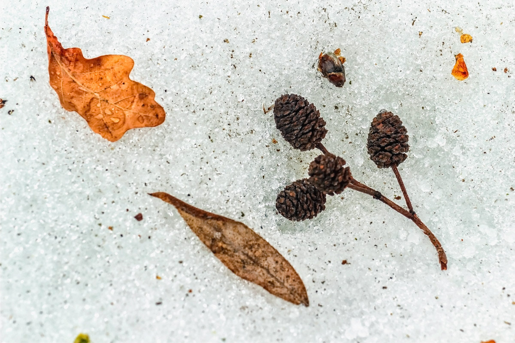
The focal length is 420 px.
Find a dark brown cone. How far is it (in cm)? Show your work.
Position in the image: (387, 140)
Opposite edges: (385, 110), (389, 167)
Size in the image = sqrt((389 - 385)^2 + (167 - 110)^2) = 57 px
Actual size: about 1.6 cm
Depth = focal length * actual size / size in the image = 420 * 1.6 / 57 = 11.8 cm
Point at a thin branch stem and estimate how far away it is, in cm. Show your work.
Position in the image: (404, 213)
Opposite edges: (351, 178), (446, 255)
Size in the image = sqrt((446 - 351)^2 + (255 - 178)^2) = 122 px
Actual size: about 3.5 cm
Depth = focal length * actual size / size in the image = 420 * 3.5 / 122 = 12.0 cm
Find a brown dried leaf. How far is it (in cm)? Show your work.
Position in the image: (242, 250)
Opposite edges: (159, 191), (307, 298)
Size in the image = sqrt((307 - 159)^2 + (298 - 191)^2) = 183 px
Actual size: about 5.0 cm
Depth = focal length * actual size / size in the image = 420 * 5.0 / 183 = 11.5 cm
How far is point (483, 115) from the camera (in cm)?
12.7
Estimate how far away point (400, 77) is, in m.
0.127
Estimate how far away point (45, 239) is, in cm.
11.4
